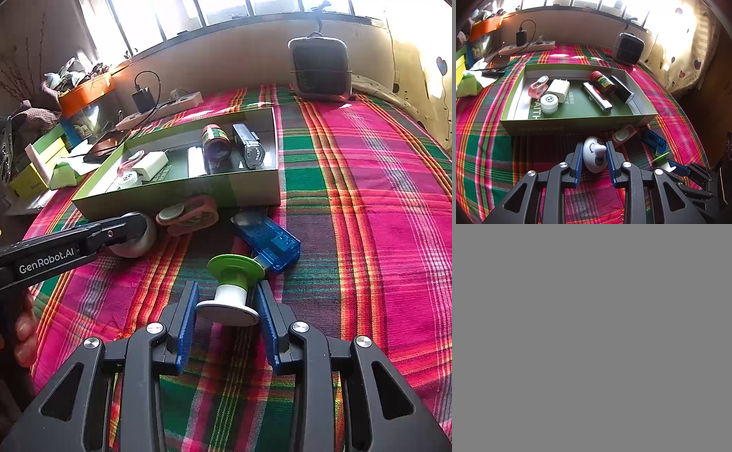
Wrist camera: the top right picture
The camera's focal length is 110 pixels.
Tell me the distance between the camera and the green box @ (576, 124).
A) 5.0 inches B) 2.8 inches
A
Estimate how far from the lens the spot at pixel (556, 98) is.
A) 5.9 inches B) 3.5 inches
A
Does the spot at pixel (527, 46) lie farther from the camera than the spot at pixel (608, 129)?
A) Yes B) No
A
